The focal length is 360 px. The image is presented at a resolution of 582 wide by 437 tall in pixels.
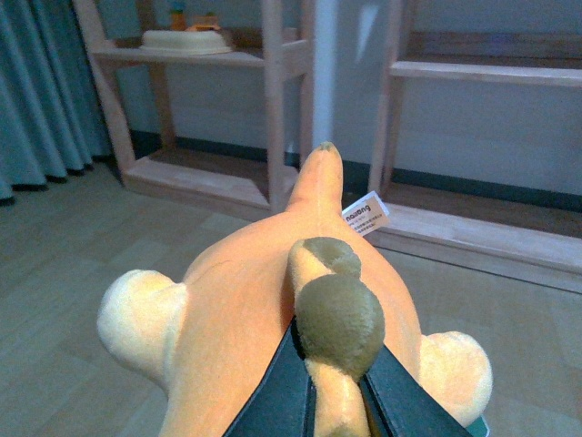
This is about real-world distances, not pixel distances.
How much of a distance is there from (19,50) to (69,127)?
289 mm

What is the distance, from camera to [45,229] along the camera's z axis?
3.635ft

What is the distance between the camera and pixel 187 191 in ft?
4.072

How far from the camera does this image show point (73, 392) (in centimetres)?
66.7

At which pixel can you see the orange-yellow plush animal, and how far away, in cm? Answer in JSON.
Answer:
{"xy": [235, 319], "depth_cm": 10.7}

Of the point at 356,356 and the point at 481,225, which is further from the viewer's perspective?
the point at 481,225

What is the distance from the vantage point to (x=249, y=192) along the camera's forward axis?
1.220 metres

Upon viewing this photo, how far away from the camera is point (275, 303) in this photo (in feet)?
0.325

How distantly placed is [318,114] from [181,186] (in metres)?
0.546

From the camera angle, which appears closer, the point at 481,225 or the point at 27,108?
the point at 481,225

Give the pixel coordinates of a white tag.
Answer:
(366, 214)

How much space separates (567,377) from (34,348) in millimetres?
1068

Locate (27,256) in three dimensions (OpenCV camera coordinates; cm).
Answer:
(-73.7, 9.6, 100.2)

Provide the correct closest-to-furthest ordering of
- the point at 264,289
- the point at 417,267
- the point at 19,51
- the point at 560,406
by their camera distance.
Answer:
the point at 264,289, the point at 560,406, the point at 417,267, the point at 19,51

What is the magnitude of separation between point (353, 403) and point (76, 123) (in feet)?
5.332

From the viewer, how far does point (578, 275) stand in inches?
34.27

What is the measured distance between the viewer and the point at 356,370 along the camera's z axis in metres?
0.070

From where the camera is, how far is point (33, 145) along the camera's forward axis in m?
1.330

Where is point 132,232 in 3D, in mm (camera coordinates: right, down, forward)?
(-478, 32, 1086)

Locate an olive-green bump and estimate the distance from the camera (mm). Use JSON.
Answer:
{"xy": [338, 323], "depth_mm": 71}
